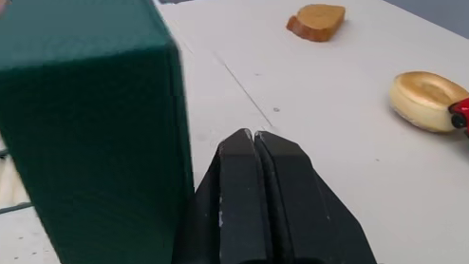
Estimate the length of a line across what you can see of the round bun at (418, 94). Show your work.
Actual span ≈ 6.3 cm
Opposite edges: (394, 82), (447, 110)
Apparent span = √((447 − 394)² + (110 − 82)²) = 60 px
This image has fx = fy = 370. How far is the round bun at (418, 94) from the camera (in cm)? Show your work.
Depth = focal length × actual span ÷ apparent span = 370 × 6.3 ÷ 60 = 38.9 cm
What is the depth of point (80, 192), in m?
0.073
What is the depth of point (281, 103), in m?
0.442
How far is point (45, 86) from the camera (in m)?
0.062
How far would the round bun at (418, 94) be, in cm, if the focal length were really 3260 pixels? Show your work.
Depth = focal length × actual span ÷ apparent span = 3260 × 6.3 ÷ 60 = 342.3 cm
